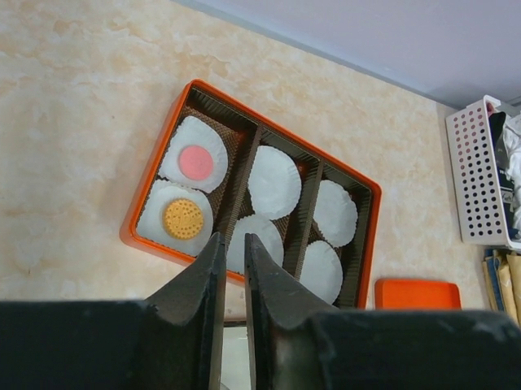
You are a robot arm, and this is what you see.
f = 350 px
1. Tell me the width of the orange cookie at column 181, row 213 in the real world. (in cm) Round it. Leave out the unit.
5
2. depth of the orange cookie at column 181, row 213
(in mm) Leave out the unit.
411
